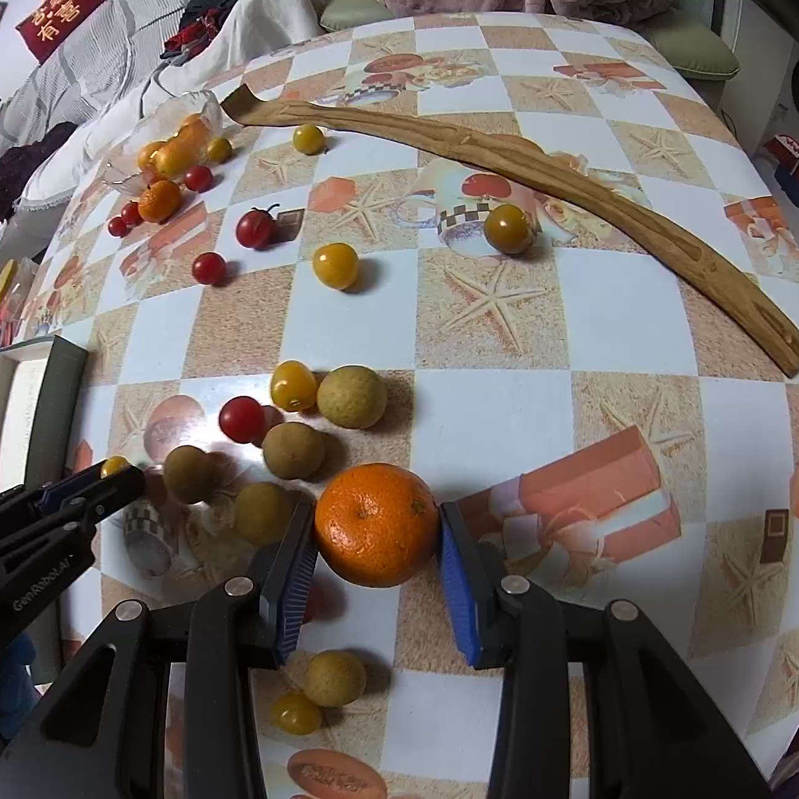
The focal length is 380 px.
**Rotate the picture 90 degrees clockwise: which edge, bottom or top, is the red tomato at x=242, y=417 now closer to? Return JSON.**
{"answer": "top"}

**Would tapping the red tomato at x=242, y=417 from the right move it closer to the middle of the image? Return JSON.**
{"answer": "no"}

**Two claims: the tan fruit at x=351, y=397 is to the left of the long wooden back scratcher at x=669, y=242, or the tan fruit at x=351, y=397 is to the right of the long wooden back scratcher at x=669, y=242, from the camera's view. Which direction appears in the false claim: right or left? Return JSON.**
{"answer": "right"}

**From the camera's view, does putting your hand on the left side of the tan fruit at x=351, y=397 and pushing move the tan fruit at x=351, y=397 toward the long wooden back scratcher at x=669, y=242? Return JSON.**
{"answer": "yes"}

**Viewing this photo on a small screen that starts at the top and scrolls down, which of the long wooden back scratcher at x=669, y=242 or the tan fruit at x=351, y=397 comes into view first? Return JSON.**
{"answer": "the long wooden back scratcher"}

